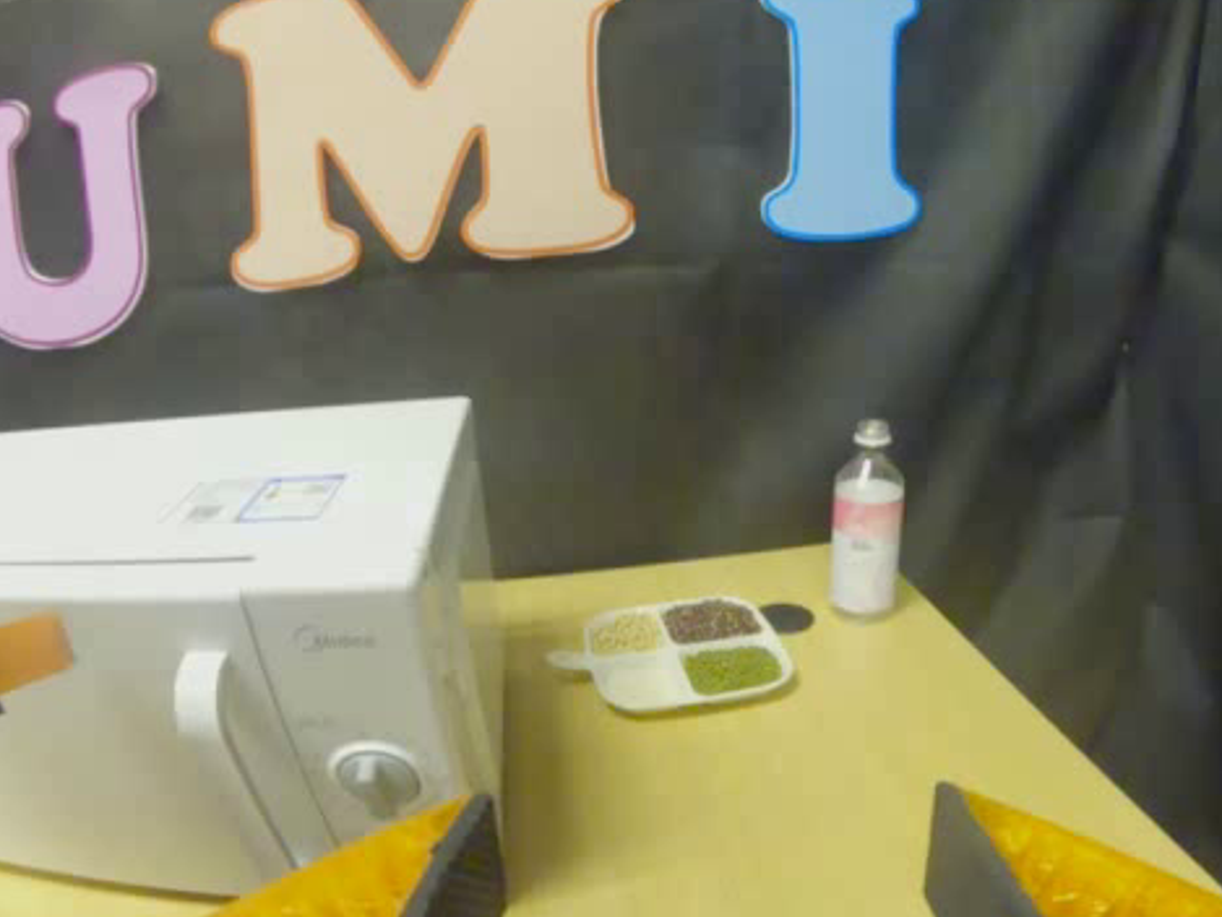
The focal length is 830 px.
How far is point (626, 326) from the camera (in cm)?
75.4
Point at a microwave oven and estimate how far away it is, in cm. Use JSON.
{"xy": [251, 548], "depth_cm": 34.2}
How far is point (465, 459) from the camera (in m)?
0.53
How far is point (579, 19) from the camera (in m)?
0.64
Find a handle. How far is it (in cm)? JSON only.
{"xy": [207, 665], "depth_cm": 30.8}
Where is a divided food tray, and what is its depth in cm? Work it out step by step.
Position in the image: (668, 652)
Endpoints: (562, 668), (779, 643)
Span in the image = √((779 − 562)² + (668 − 643)²) = 218 px
True span ≈ 17.9 cm
Depth = focal length × true span ÷ span in the image = 830 × 17.9 ÷ 218 = 68.2 cm
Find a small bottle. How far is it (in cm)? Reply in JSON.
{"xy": [866, 540], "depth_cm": 70.0}
